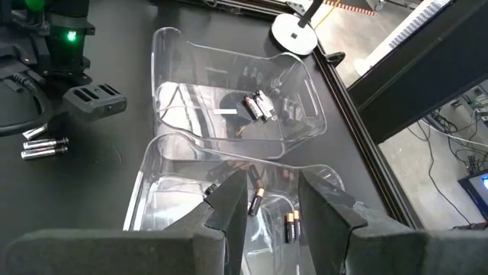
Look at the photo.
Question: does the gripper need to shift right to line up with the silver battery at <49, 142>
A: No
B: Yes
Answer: A

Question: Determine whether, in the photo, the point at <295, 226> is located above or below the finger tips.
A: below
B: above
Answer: A

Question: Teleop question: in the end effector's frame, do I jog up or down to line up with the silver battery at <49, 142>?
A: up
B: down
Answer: B

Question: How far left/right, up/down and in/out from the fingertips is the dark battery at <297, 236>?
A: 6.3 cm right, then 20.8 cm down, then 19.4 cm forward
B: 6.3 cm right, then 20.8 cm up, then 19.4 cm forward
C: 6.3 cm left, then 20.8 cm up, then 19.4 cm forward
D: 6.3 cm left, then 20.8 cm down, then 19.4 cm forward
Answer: A

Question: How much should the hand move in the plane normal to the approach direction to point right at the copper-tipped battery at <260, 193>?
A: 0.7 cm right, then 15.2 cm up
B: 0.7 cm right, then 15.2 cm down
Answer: B

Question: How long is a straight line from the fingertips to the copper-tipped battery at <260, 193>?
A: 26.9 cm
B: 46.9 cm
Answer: A

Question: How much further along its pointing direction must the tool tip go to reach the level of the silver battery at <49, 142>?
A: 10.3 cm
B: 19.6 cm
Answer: B

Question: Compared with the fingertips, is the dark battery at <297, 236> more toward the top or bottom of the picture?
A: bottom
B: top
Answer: A

